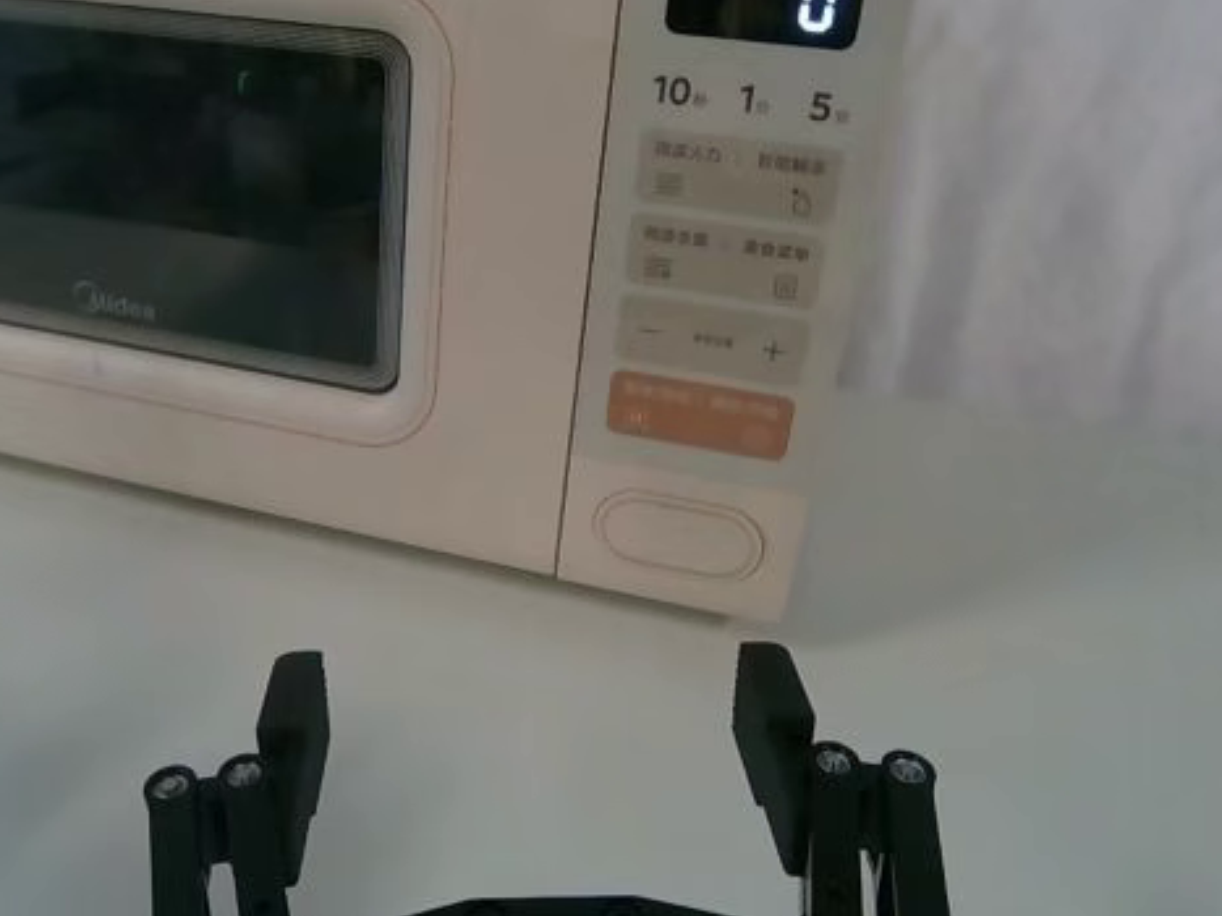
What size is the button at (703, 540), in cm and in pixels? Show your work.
Physical span ≈ 5.5 cm
Edges: (599, 523), (761, 550)
Span in pixels = √((761 − 599)² + (550 − 523)²) = 164 px
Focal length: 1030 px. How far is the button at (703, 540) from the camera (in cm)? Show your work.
Distance from the camera = focal length × physical span ÷ span in pixels = 1030 × 5.5 ÷ 164 = 34.5 cm
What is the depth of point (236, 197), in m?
0.357
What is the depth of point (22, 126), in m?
0.368
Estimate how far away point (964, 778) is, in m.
0.316
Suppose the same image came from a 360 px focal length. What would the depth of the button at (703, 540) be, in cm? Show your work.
Distance from the camera = focal length × physical span ÷ span in pixels = 360 × 5.5 ÷ 164 = 12.1 cm
